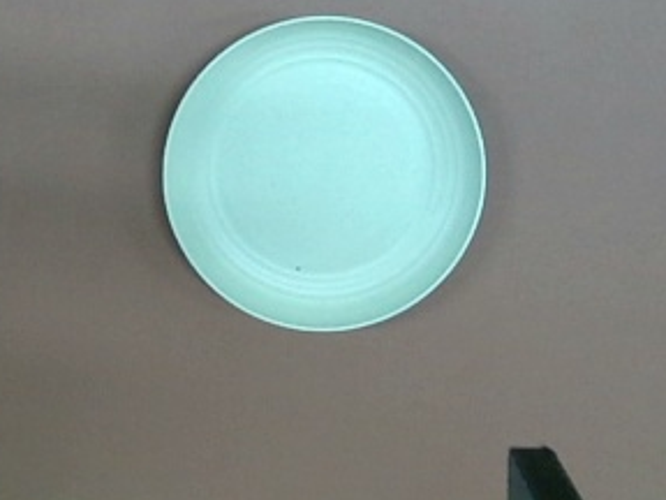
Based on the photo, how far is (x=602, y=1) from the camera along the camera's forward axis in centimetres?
61.3

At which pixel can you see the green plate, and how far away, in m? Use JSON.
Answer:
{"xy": [322, 177], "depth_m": 0.642}

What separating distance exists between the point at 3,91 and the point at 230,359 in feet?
0.848

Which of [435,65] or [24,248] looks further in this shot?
[24,248]

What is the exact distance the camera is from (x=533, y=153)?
646mm

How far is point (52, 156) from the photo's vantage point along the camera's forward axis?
0.637 meters

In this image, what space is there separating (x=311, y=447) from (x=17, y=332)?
241mm

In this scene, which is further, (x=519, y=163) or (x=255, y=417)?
(x=255, y=417)

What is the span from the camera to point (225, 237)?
0.650m

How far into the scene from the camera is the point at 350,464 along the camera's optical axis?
0.719 metres

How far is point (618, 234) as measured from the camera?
2.186ft

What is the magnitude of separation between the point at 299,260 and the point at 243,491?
0.647 feet

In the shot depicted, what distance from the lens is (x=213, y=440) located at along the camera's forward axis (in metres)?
0.710

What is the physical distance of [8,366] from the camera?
27.03 inches

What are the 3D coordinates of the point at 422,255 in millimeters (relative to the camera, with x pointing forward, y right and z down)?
(652, 64, 3)

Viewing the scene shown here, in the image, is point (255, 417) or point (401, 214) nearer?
point (401, 214)

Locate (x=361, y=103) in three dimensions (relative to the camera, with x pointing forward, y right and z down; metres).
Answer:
(0.628, 0.020, -0.104)

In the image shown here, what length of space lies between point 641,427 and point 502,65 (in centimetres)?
30.2
